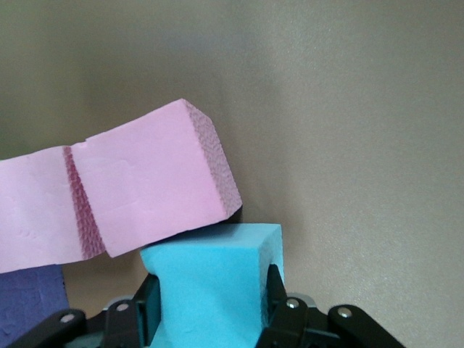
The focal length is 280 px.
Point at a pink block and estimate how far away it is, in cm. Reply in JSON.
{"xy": [148, 180], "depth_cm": 13.0}
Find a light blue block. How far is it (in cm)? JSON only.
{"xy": [210, 268], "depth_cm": 12.3}
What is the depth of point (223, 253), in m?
0.121
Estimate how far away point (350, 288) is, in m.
0.175
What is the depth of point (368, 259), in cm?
17.3
